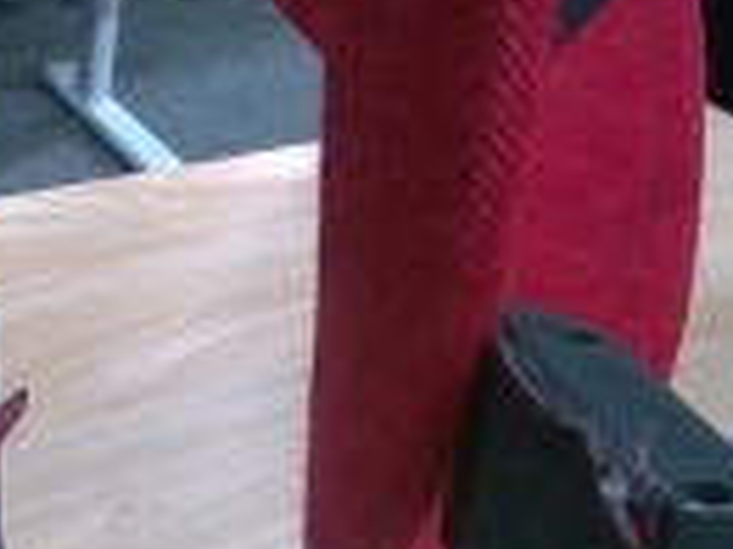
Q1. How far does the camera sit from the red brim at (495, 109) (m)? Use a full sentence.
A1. The estimated depth of the red brim at (495, 109) from the camera is 0.093 meters.

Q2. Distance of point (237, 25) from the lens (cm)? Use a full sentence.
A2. The camera sees point (237, 25) at a depth of 250.0 centimeters.

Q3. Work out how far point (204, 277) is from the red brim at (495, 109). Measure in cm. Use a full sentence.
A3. distance from point (204, 277) to the red brim at (495, 109) is roughly 40.2 centimeters

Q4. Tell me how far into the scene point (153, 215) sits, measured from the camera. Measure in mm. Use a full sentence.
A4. The z-distance from the camera to point (153, 215) is 519 millimeters.

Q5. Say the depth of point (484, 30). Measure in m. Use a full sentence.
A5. Relative to the camera, point (484, 30) sits at a depth of 0.091 meters.

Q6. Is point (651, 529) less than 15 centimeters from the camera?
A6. yes

